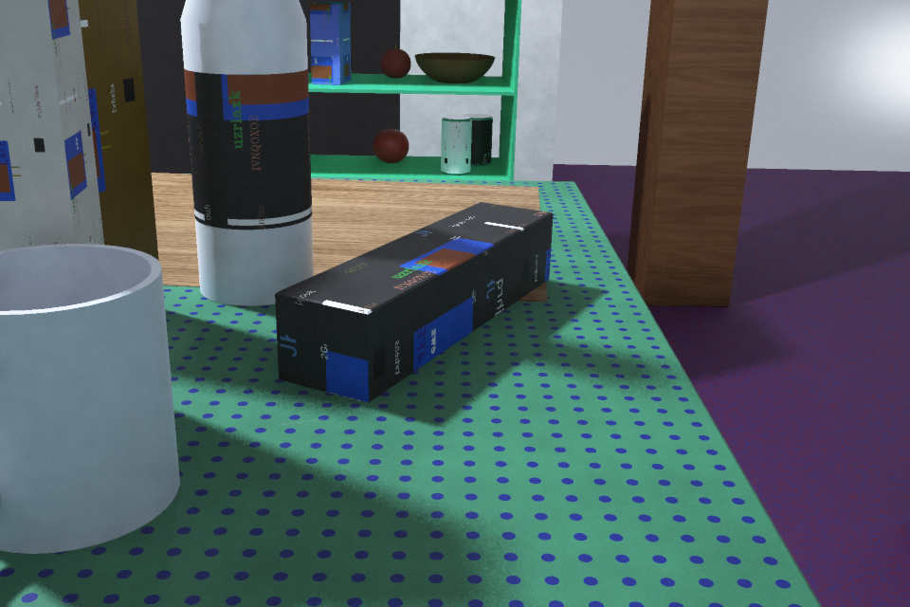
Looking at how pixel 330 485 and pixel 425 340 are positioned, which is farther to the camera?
pixel 425 340

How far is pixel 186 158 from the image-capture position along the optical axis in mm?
4233

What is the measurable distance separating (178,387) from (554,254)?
0.873ft

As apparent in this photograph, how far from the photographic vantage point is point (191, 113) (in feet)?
1.511

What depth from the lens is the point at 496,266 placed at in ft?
1.519

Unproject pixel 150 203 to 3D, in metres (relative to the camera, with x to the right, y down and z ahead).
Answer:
(-0.146, -0.048, 0.454)

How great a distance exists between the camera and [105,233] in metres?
0.427

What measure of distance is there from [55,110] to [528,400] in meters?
0.205

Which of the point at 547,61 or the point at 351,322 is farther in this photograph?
the point at 547,61

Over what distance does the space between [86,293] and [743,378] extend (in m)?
2.367

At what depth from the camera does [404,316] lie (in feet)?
1.279

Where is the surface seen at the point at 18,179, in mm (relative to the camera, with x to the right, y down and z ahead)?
(-147, -42, 319)

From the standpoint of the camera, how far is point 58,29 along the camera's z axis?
1.025ft

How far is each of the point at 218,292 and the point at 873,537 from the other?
168.5 cm

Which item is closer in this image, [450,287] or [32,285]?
[32,285]

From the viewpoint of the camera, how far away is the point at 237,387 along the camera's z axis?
39.0 centimetres

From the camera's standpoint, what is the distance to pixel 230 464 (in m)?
0.331
